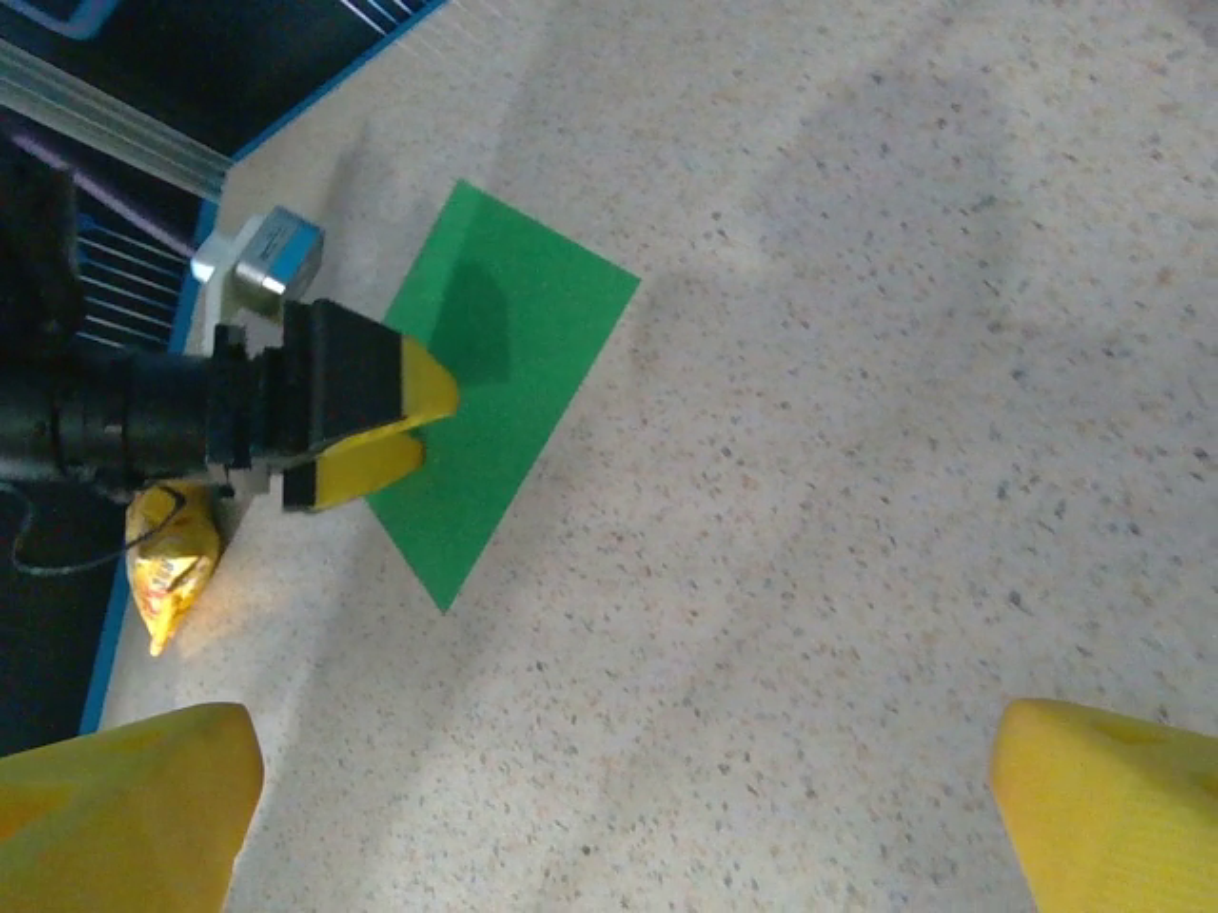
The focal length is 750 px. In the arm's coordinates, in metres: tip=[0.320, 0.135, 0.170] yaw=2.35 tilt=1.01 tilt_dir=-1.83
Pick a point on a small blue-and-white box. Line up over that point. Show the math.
Small blue-and-white box: pixel (257, 257)
Going straight down, the gripper lands at: (978, 737)
Gap right in the image ≈ -0.238 m
Gap up in the image ≈ 0.203 m
Image right, in the arm's axes = (cos(yaw), sin(yaw)) = (cos(2.35), sin(2.35)) = (-0.703, 0.711)
Image up, in the arm's axes = (-sin(yaw), cos(yaw)) = (-0.711, -0.703)
Move = gap right × image right + gap up × image up = -0.238 × (-0.703, 0.711) + 0.203 × (-0.711, -0.703) = (0.023, -0.312) m
Target = tip + move = (0.320, 0.135) + (0.023, -0.312) = (0.343, -0.177) m
Length of the move = √(0.023² + (-0.312)²) = 0.313 m
Lined up before the move (within 0.02 m)? 0.313 ≥ 0.02, so no
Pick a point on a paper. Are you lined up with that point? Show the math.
Paper: pixel (512, 373)
Going straight down, the gripper lands at: (978, 737)
Gap right in the image ≈ -0.193 m
Gap up in the image ≈ 0.175 m
Image right, in the arm's axes = (cos(yaw), sin(yaw)) = (cos(2.35), sin(2.35)) = (-0.703, 0.711)
Image up, in the arm's axes = (-sin(yaw), cos(yaw)) = (-0.711, -0.703)
Move = gap right × image right + gap up × image up = -0.193 × (-0.703, 0.711) + 0.175 × (-0.711, -0.703) = (0.011, -0.260) m
Target = tip + move = (0.320, 0.135) + (0.011, -0.260) = (0.331, -0.125) m
Length of the move = √(0.011² + (-0.260)²) = 0.260 m
Lined up (within 0.02 m)? 0.260 ≥ 0.02, so no
